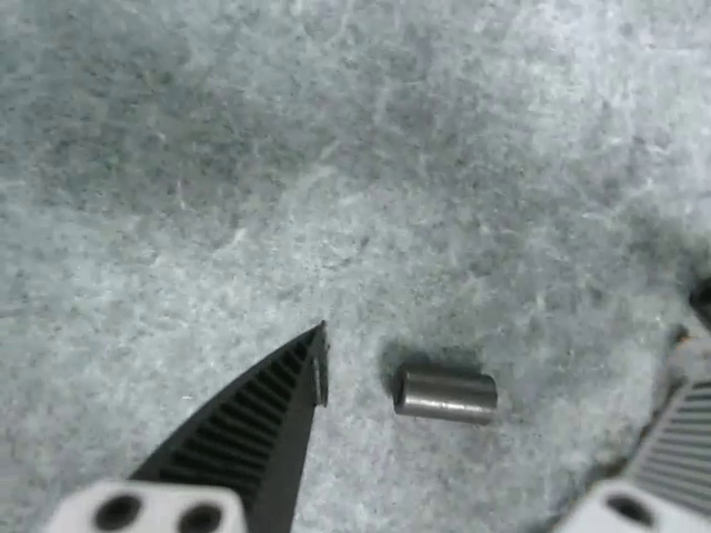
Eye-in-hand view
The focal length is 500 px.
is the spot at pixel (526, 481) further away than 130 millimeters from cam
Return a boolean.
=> true
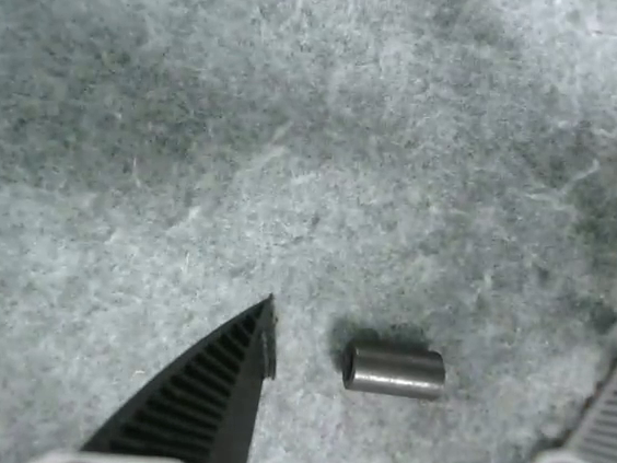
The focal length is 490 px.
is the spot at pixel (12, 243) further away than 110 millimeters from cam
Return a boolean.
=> true
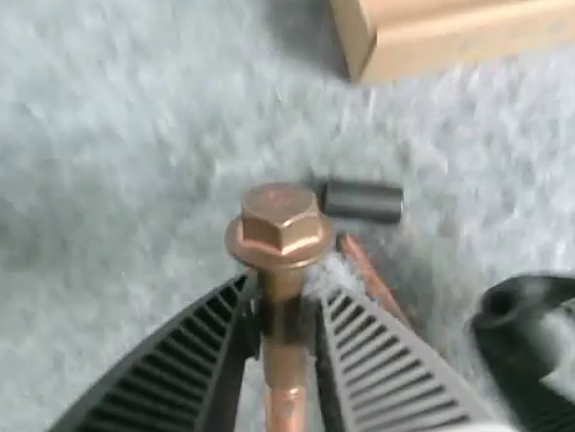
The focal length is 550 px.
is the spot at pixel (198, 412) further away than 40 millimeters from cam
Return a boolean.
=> true
